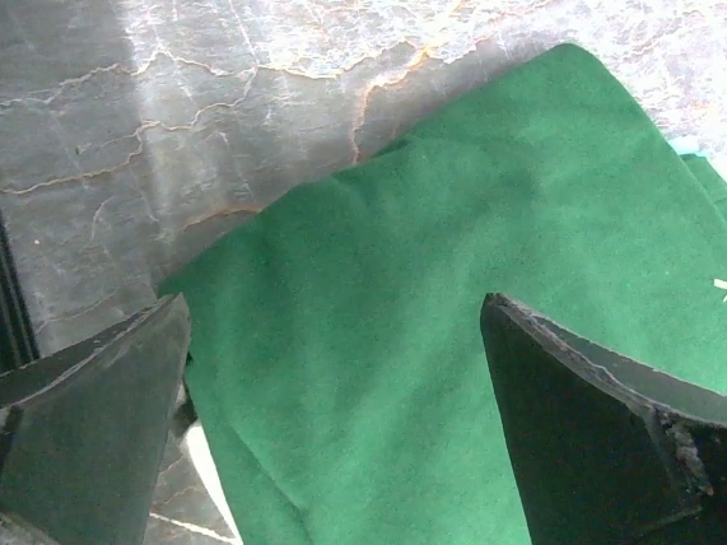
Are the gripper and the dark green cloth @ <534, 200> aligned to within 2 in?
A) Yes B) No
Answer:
B) No
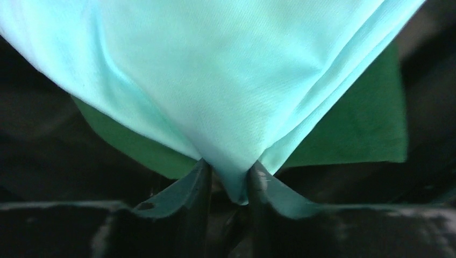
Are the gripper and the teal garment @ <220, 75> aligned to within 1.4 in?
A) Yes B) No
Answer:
B) No
